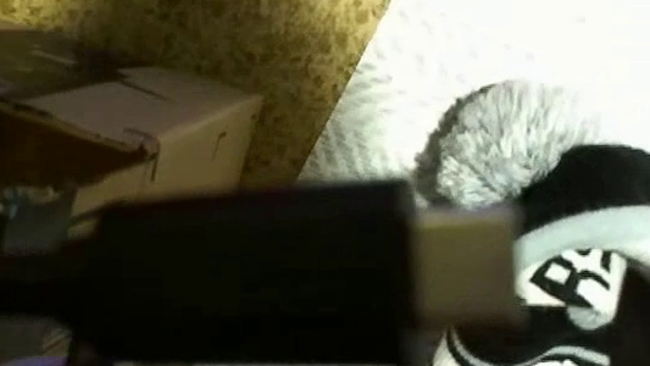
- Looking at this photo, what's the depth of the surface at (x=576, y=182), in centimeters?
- 39.4 cm, roughly.
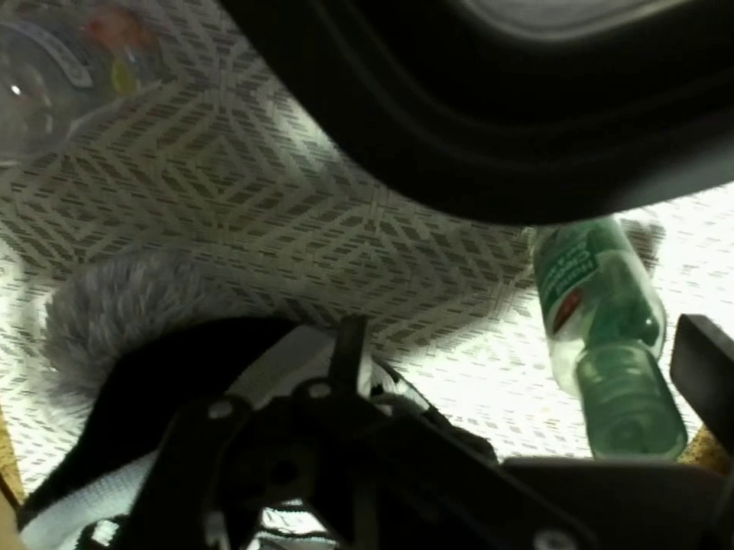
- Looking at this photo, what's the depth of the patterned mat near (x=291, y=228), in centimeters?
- 24.4 cm, roughly.
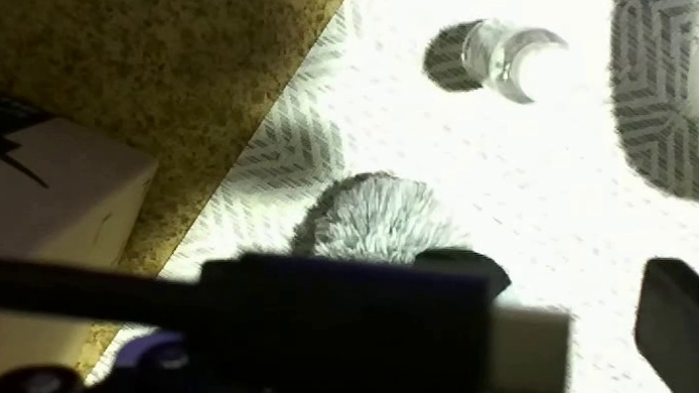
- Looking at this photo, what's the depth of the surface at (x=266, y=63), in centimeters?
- 39.9 cm, roughly.
